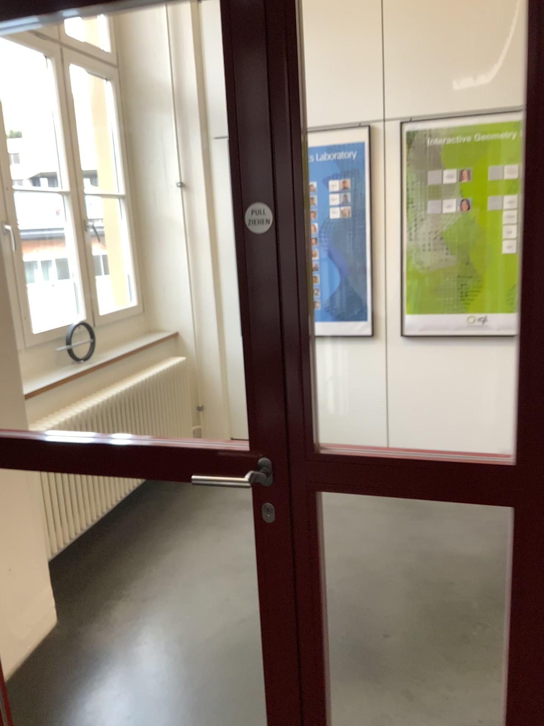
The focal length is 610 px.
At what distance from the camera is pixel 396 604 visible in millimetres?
2547

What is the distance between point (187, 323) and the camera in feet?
14.2

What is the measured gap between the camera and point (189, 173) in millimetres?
4059

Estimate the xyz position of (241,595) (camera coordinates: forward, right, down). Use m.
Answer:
(2.67, -0.13, 1.06)

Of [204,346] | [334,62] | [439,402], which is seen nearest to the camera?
[334,62]

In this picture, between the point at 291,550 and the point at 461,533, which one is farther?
the point at 461,533

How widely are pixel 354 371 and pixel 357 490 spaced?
2758mm

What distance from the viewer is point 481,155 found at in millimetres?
3545

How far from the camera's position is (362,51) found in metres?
3.60

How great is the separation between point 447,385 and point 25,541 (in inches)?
104

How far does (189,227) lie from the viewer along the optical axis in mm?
4168

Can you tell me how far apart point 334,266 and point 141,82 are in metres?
1.77

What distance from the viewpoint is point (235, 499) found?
365 cm

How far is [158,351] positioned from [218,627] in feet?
6.94

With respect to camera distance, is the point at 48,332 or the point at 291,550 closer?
the point at 291,550

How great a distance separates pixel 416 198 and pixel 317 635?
285cm

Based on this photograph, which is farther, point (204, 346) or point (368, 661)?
point (204, 346)

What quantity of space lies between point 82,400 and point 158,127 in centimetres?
196

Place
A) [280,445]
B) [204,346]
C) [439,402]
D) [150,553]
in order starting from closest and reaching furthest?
[280,445] < [150,553] < [439,402] < [204,346]

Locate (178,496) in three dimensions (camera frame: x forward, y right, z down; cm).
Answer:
(372, -57, 86)

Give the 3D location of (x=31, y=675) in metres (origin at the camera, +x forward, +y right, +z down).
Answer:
(2.27, -0.89, 1.19)

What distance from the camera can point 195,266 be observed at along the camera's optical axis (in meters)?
4.20

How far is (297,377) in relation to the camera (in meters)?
1.35
